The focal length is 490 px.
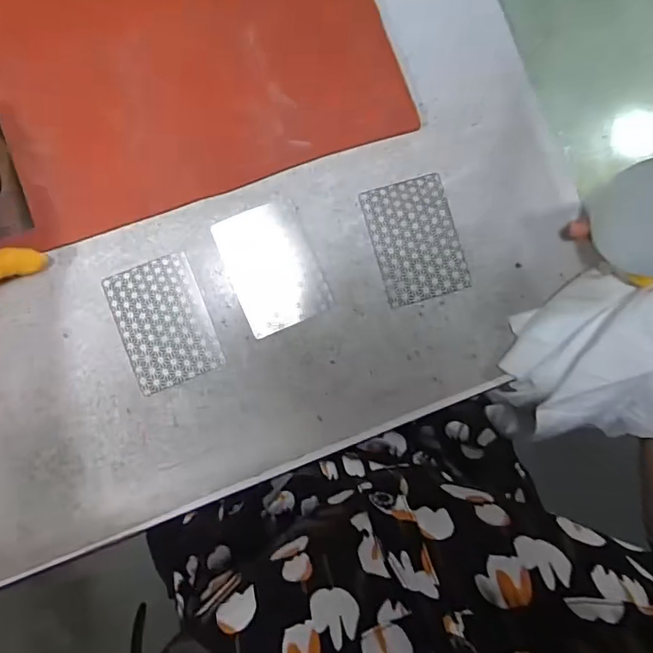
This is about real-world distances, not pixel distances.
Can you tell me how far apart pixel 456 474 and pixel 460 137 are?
0.903ft

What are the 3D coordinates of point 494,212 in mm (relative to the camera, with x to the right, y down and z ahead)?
(123, -86, 371)

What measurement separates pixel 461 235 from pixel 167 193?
0.714 feet

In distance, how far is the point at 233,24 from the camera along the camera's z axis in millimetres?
331

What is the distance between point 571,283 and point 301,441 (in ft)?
0.738

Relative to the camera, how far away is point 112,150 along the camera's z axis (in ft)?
1.078

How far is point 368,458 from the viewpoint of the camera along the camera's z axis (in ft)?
1.437

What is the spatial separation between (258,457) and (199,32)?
30.7cm

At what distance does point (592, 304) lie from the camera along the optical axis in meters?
0.357

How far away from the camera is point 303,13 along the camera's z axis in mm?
331

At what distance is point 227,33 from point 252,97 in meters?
0.051

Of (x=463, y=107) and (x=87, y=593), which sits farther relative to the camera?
(x=87, y=593)

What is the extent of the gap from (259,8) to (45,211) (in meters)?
0.211

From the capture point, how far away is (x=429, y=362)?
0.374m

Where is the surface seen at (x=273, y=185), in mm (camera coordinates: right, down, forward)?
(-39, -104, 347)

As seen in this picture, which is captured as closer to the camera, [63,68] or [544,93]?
[63,68]

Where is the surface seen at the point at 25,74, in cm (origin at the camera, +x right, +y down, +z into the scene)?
(-21.4, -17.9, 31.3)

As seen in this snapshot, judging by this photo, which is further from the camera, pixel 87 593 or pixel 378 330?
pixel 87 593

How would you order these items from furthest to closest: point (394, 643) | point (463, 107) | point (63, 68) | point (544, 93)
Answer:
point (544, 93)
point (463, 107)
point (63, 68)
point (394, 643)

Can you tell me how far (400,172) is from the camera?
1.186 feet

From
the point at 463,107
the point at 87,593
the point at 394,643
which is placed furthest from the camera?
the point at 87,593

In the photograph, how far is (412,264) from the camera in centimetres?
36.6

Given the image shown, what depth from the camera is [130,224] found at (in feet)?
1.102
